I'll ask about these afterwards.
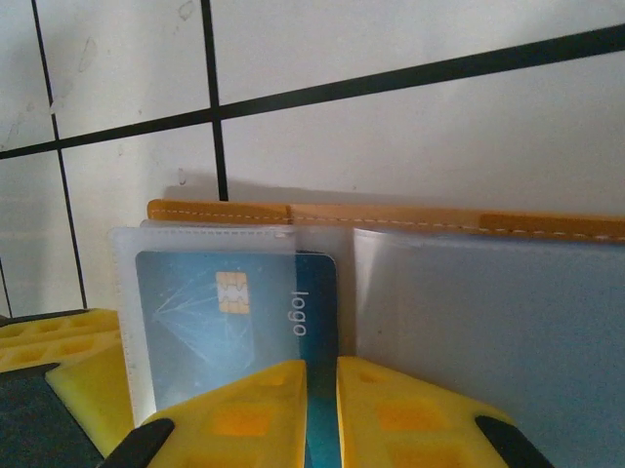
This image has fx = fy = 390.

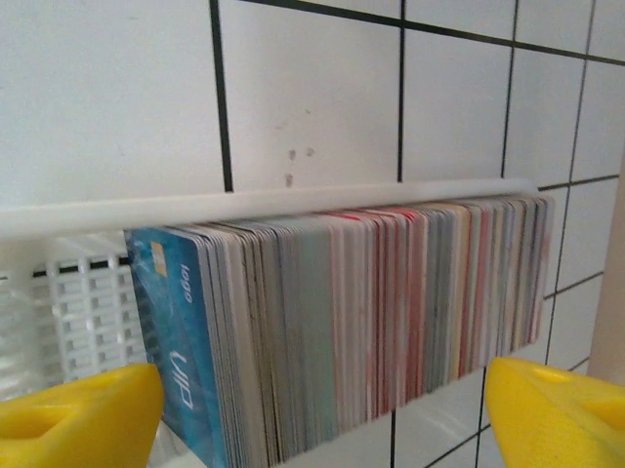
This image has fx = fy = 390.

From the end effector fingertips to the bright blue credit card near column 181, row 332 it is 2 in.
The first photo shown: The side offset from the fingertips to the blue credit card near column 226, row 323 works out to 1 in to the left.
